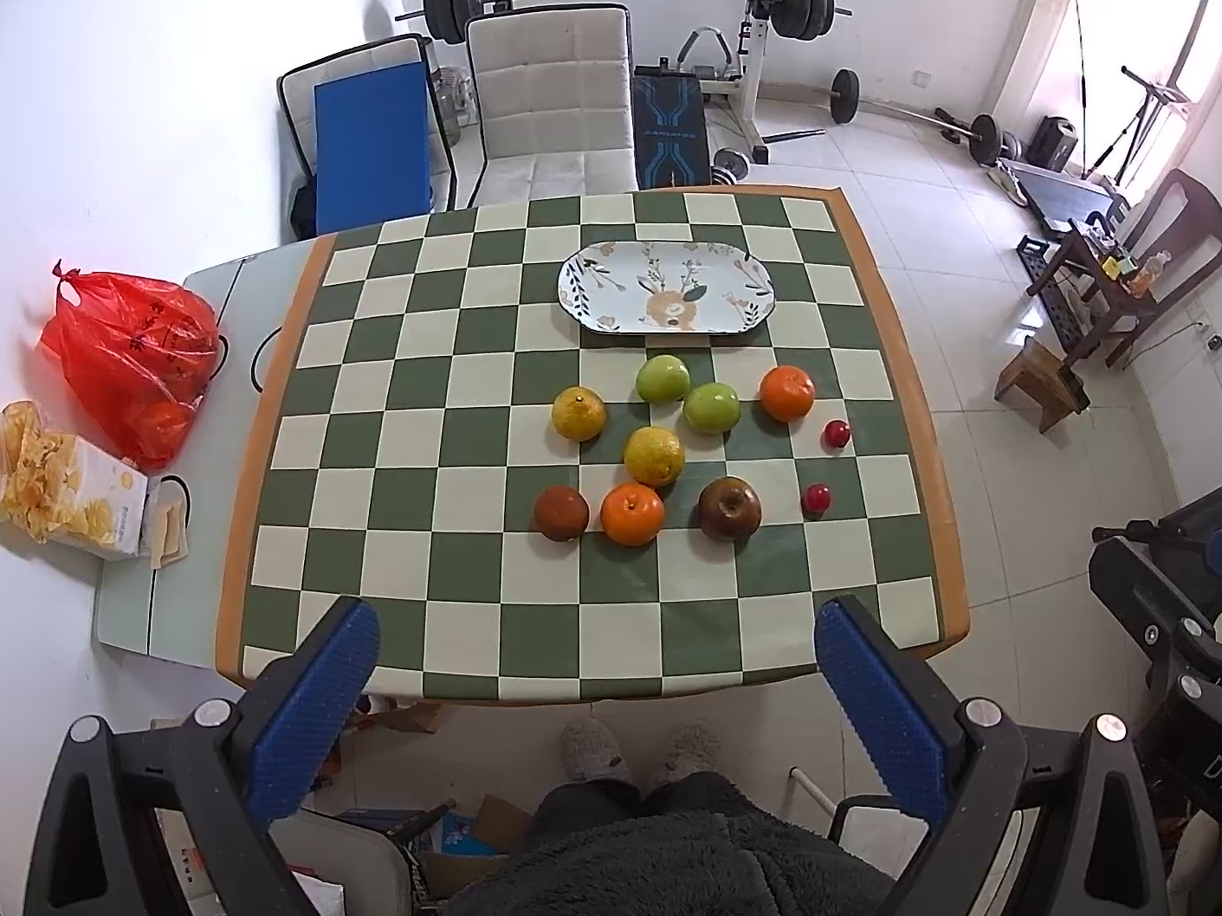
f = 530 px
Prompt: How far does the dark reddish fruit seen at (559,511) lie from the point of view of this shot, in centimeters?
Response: 50.8 cm.

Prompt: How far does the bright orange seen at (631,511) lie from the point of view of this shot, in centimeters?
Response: 49.8 cm.

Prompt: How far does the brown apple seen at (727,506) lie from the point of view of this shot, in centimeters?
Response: 49.1 cm.

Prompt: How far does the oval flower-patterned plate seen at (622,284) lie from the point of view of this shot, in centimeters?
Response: 66.4 cm.

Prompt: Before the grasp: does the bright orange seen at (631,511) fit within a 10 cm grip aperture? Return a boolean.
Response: True

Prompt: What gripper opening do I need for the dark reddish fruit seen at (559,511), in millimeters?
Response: It's about 55 mm across.

